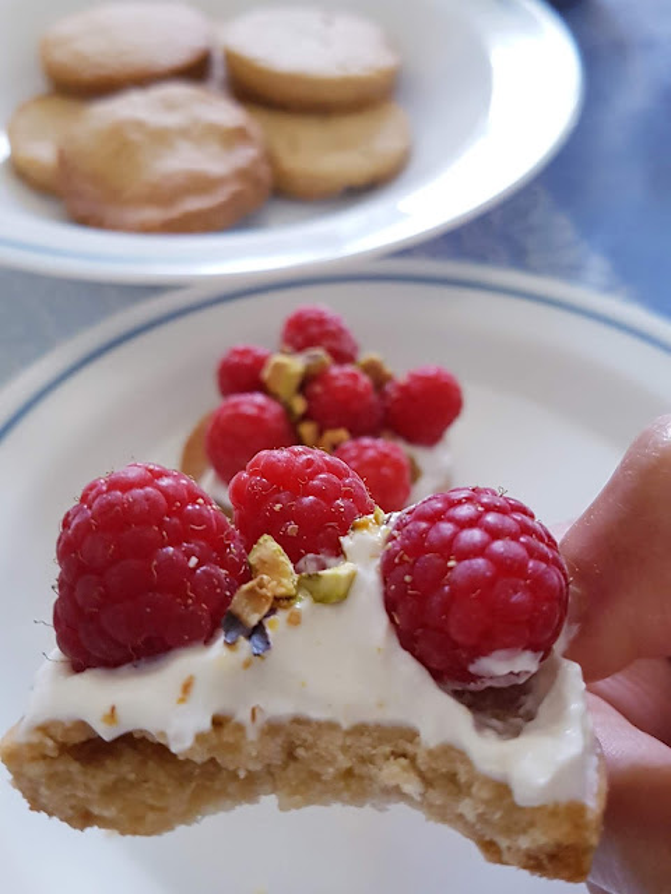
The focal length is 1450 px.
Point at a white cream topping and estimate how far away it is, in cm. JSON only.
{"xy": [327, 687], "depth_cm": 14.8}
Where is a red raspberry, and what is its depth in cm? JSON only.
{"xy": [143, 567], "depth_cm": 14.3}
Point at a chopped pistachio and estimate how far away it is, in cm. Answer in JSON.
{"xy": [273, 567], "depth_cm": 14.9}
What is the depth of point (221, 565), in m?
0.149
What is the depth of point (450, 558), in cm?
14.4
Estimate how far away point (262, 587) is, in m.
0.148
